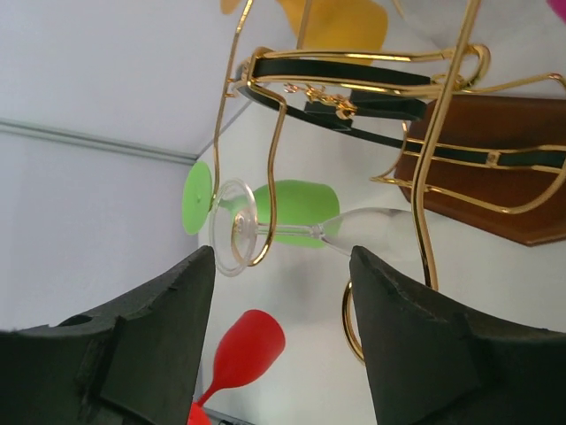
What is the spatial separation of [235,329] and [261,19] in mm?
544

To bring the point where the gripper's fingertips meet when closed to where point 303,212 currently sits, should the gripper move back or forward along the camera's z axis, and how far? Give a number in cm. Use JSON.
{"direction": "forward", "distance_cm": 24.2}

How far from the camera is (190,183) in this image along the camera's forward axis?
0.369 m

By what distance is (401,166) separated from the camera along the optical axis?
45.6cm

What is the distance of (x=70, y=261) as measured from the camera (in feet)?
2.839

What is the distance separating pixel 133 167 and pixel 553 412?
110.9cm

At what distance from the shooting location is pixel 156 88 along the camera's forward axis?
78.9 cm

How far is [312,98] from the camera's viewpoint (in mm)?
259

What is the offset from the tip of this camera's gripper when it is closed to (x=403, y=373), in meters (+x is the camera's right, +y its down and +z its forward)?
(0.031, 0.023, -0.065)

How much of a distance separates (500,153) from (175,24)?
22.96 inches

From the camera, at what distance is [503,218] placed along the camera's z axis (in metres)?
0.346

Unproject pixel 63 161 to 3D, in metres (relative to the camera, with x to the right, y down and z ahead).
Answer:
(-0.596, -0.136, 0.916)

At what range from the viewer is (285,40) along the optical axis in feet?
2.262

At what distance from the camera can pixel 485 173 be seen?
1.198ft

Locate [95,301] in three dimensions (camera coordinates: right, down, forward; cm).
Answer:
(-48.7, 22.7, 87.6)

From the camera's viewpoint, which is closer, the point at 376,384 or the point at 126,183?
the point at 376,384

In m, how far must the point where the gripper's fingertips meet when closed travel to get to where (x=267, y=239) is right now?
0.082

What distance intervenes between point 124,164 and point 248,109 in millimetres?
430

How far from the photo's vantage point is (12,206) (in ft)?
2.710

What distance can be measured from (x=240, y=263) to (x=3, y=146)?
0.924 metres

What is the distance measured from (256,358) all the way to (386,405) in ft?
1.276

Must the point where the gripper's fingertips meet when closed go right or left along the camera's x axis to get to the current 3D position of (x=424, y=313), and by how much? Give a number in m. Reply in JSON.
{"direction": "right", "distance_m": 0.034}

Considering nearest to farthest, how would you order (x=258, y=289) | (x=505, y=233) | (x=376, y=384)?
1. (x=376, y=384)
2. (x=505, y=233)
3. (x=258, y=289)

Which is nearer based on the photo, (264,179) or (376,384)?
(376,384)

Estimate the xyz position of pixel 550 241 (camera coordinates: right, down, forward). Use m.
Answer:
(0.245, 0.027, 0.317)

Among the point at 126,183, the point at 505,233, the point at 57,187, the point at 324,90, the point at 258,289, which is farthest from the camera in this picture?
the point at 126,183

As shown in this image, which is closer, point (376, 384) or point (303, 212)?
point (376, 384)
